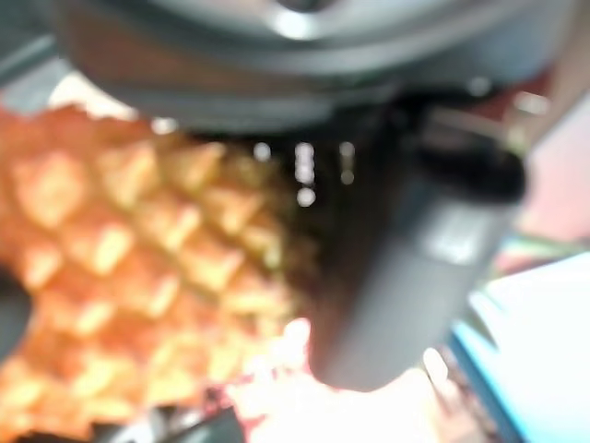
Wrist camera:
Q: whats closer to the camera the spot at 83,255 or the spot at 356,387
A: the spot at 83,255
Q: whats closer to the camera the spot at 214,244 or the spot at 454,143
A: the spot at 454,143
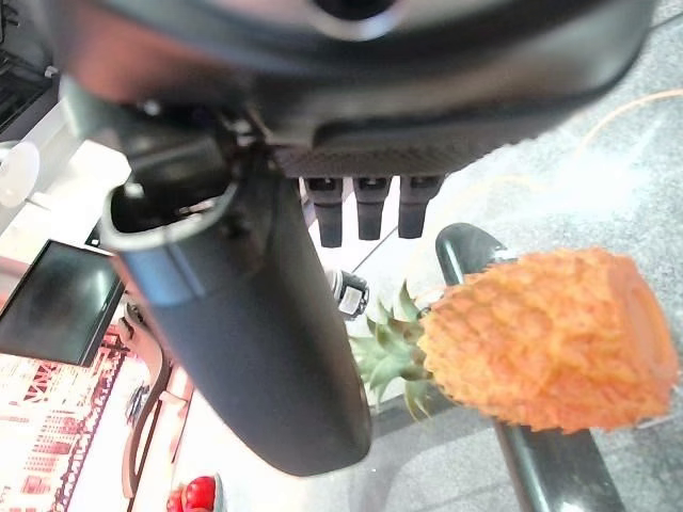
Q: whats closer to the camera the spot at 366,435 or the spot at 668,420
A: the spot at 366,435
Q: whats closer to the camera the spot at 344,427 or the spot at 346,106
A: the spot at 346,106
